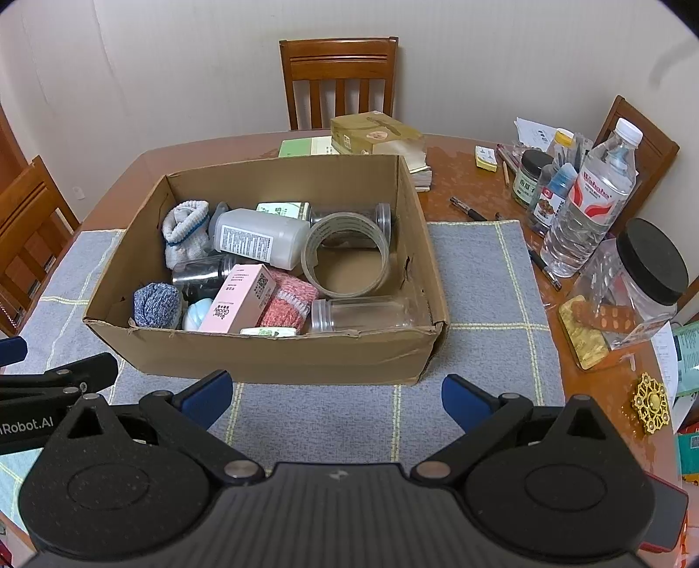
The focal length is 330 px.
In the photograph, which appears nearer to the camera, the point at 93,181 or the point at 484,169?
the point at 484,169

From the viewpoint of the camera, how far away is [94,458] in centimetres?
4.8

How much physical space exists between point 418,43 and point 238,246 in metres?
1.010

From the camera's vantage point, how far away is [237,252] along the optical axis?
302 mm

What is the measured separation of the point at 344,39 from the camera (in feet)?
2.591

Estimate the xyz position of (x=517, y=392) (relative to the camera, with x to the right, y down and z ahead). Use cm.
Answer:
(17.3, 8.9, 27.3)

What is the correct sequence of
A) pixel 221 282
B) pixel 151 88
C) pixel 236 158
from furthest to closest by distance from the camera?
1. pixel 151 88
2. pixel 236 158
3. pixel 221 282

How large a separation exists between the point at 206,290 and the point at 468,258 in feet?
0.989

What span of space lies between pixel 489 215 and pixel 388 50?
76.8cm

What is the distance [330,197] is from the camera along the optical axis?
0.373 metres

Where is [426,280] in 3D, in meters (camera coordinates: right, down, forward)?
(0.068, -0.016, 0.249)

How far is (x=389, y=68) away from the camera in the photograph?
33.25 inches

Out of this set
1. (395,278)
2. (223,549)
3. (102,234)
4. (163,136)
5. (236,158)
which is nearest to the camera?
(223,549)

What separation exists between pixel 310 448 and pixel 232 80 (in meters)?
1.216

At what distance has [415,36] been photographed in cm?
78.4

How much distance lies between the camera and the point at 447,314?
20.6 centimetres

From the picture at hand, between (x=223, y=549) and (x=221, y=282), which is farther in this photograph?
(x=221, y=282)

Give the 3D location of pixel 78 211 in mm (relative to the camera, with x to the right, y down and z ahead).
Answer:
(-1615, -551, 1467)

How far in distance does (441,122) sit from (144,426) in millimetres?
1266

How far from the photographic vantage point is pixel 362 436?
26.3 centimetres

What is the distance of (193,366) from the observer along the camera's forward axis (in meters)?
0.254

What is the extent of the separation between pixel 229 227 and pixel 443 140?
48.0 cm
